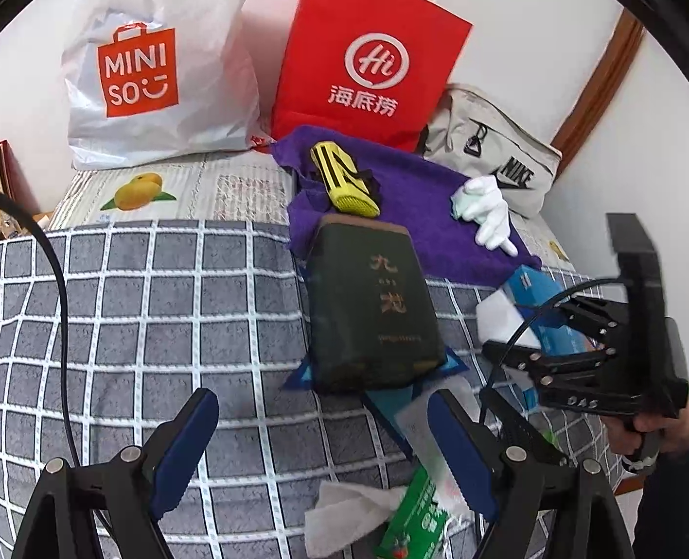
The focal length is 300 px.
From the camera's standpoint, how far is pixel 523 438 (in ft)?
0.69

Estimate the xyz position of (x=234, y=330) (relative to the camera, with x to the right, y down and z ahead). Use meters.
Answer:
(-0.081, 0.036, 0.206)

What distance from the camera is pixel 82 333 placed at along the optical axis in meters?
0.16

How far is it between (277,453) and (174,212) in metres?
0.24

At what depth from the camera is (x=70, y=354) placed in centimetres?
14.6

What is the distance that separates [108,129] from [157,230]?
161 millimetres

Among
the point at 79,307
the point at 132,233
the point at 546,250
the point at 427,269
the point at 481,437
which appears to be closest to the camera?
the point at 481,437

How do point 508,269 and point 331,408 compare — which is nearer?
point 331,408

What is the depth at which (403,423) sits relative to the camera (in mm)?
196

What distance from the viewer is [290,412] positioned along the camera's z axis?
185mm

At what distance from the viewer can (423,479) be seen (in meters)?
0.17

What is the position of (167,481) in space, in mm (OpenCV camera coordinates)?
(-46, 52, 55)

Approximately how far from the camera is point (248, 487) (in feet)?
0.47

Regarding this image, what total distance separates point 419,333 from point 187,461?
152mm

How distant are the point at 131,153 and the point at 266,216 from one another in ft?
0.64

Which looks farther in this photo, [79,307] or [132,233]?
[132,233]

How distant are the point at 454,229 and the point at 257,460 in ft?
1.17

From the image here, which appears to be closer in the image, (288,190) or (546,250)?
(288,190)

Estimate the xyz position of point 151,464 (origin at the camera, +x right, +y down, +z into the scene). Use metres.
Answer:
(-0.051, 0.048, 0.055)

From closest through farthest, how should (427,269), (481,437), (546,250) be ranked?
(481,437), (427,269), (546,250)

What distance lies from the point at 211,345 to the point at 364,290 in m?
0.11

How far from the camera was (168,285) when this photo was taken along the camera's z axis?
206 millimetres

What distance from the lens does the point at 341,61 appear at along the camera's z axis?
1.027ft
